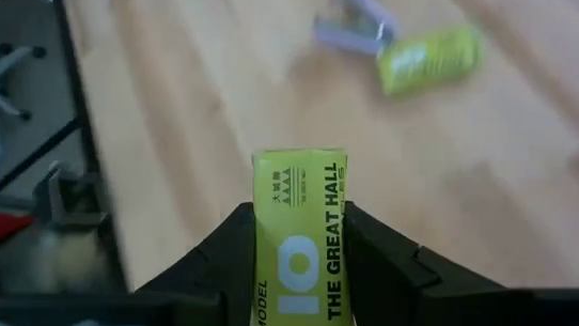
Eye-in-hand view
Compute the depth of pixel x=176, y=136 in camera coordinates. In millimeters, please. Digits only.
299
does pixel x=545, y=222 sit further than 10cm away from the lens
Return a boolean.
True
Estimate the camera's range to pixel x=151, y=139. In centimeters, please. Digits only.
31
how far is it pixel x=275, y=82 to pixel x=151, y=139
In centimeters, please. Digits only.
13
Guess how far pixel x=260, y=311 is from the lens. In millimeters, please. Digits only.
96
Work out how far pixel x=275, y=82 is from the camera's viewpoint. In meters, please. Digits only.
0.27
